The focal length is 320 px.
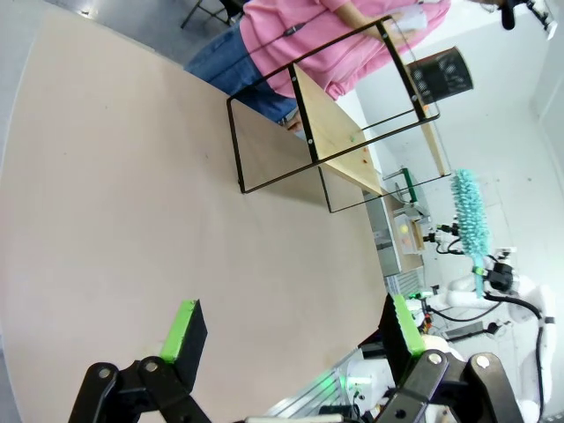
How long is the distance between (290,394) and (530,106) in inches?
178.81

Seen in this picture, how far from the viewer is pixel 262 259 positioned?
54.8 centimetres

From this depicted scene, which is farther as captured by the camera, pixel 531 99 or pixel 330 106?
pixel 531 99

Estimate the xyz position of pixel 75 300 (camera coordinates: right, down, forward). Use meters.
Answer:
(-0.203, 0.069, 0.250)

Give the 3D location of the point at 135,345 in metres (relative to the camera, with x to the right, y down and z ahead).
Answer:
(-0.161, 0.124, 0.292)

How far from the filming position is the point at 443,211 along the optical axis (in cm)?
392.6

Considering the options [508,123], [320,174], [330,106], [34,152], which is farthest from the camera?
[508,123]

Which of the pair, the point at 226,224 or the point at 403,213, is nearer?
the point at 226,224

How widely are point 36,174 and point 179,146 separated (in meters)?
0.232

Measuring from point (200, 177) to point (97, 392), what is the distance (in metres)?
0.419

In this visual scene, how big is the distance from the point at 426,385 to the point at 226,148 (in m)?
0.528

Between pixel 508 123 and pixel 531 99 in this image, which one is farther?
pixel 508 123

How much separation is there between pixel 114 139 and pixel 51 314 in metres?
0.221

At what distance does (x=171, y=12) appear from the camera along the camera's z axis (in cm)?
170.1

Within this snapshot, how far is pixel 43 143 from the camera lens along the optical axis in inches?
10.01

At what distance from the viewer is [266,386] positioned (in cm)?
45.1

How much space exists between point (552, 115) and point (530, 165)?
751 mm

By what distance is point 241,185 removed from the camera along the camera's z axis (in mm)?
558

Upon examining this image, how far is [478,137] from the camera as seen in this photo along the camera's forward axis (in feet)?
11.955

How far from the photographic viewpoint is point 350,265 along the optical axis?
36.50 inches

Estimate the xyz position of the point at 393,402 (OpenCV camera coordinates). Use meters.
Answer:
(0.030, 0.050, 0.078)

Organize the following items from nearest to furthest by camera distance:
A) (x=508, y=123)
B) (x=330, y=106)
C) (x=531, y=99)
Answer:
(x=330, y=106)
(x=531, y=99)
(x=508, y=123)

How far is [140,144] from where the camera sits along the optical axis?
0.380 metres
